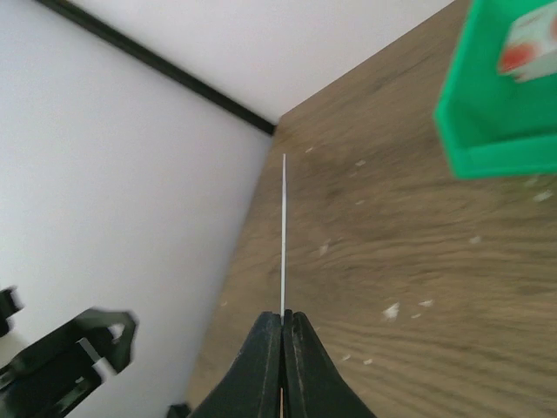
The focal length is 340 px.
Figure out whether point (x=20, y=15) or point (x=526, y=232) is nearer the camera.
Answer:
point (x=526, y=232)
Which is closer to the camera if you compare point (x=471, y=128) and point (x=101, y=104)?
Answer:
point (x=471, y=128)
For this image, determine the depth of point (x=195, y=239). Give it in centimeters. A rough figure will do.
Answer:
83
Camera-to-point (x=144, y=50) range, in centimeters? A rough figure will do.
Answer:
79
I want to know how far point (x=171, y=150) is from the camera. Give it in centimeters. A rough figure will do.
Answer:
83
